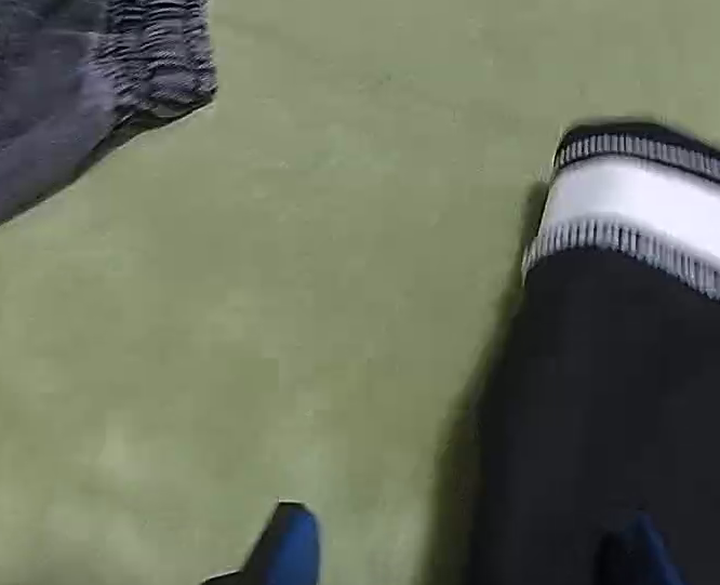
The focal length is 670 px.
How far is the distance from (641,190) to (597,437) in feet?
0.25

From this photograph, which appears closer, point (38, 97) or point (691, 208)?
point (691, 208)

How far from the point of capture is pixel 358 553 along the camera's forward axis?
0.15 meters

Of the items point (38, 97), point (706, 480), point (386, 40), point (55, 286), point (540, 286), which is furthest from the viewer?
point (386, 40)

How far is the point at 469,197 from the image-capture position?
0.22 m

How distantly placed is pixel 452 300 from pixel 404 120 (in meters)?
0.08

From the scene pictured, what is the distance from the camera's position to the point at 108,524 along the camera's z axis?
14.9cm

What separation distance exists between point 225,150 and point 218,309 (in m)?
0.07

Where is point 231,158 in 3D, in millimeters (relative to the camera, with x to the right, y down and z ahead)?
(-46, -47, 228)

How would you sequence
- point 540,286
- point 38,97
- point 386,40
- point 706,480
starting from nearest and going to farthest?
point 706,480, point 540,286, point 38,97, point 386,40

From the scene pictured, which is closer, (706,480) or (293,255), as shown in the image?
(706,480)

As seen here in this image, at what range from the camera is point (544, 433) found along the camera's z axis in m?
0.14

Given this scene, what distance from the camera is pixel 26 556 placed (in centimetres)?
14.1

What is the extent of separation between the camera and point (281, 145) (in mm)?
232

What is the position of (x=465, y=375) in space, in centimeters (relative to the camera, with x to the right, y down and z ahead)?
(2.8, 2.2, 17.7)

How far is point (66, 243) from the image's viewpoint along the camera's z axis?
0.20 m

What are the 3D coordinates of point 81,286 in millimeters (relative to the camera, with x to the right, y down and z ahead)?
(-86, -3, 193)

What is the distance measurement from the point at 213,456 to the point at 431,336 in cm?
6.8

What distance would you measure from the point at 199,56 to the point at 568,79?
0.15 m

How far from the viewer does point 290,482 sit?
159 mm

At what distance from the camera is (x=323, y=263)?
20.1 centimetres

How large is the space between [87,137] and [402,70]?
126 millimetres

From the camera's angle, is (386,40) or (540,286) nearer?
(540,286)
